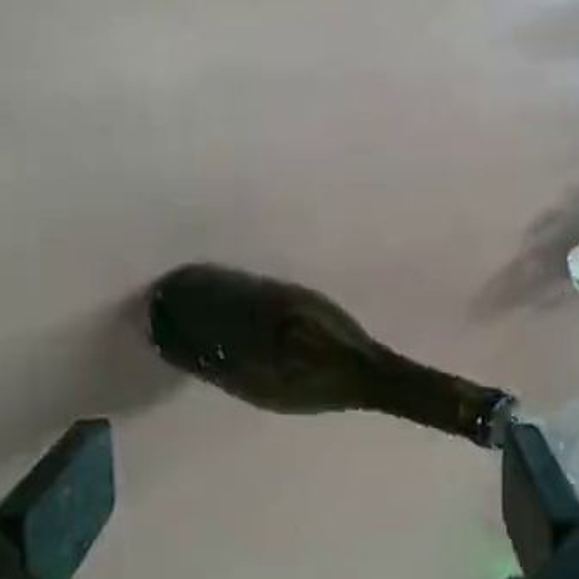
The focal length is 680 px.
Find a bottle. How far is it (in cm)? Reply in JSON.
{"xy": [266, 340], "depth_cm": 42.7}
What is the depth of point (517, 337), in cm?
85.1
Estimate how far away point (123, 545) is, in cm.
51.1
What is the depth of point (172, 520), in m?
0.538
